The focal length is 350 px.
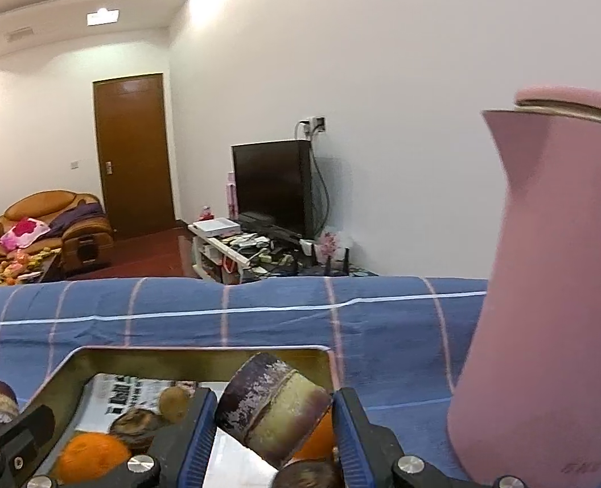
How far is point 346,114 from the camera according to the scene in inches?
55.98

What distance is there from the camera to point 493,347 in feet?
0.545

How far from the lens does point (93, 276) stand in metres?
2.787

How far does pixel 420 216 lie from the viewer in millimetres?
1186

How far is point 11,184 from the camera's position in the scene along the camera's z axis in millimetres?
3033

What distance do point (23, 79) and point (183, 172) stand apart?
2488 mm

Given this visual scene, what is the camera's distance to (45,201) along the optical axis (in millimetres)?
3067

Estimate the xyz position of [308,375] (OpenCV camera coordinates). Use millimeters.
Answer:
(6, 94, 240)

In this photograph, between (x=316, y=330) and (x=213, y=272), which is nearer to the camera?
(x=316, y=330)

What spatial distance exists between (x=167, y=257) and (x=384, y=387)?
3.296 meters

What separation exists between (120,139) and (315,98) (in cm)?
315.9

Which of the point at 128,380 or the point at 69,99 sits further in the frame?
the point at 69,99

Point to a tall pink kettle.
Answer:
(587, 302)

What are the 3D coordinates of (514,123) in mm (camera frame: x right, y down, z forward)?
(92, -56, 125)

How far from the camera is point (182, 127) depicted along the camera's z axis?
11.952 ft

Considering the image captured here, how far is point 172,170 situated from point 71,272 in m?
1.942

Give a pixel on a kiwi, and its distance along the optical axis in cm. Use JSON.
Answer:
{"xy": [175, 400], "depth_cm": 20.3}

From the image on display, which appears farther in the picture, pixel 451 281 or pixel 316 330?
pixel 451 281

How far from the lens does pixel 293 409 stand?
98 mm
